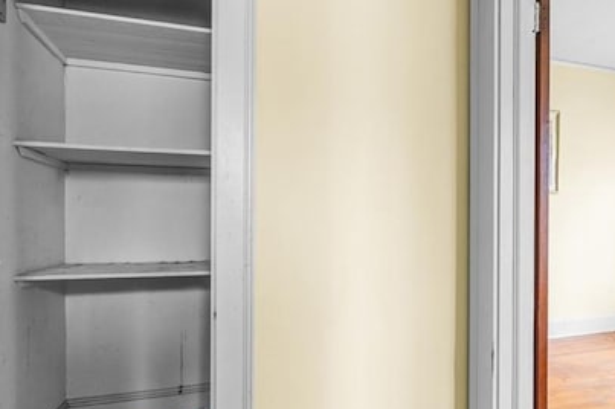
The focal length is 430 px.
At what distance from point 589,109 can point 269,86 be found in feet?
13.4

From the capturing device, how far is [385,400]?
4.48ft

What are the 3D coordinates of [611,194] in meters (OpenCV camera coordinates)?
(3.09, -0.10, 4.15)

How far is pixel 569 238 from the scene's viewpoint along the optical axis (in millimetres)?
3992

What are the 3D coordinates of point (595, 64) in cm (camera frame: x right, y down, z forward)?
(286, -137, 416)

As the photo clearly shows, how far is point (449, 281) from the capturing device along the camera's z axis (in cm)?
146

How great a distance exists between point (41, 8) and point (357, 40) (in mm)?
1233

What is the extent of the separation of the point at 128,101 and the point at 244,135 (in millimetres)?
1416

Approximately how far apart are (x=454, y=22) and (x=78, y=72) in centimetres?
186

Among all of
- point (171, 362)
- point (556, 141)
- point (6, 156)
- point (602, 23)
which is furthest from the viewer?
point (556, 141)

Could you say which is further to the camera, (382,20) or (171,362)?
(171,362)

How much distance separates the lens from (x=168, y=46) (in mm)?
2123

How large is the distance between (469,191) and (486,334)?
1.64 feet

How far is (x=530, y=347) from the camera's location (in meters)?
1.36

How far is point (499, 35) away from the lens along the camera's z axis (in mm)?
1399

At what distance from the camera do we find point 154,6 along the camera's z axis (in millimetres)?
2582

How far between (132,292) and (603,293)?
4311 mm

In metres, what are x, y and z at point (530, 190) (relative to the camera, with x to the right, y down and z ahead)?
(0.75, -0.05, 1.39)

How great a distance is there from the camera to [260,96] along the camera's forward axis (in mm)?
1309

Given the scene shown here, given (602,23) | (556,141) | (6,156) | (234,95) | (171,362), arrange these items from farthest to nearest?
(556,141)
(602,23)
(171,362)
(6,156)
(234,95)

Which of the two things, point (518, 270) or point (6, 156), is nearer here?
point (518, 270)

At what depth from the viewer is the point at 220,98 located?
126 cm
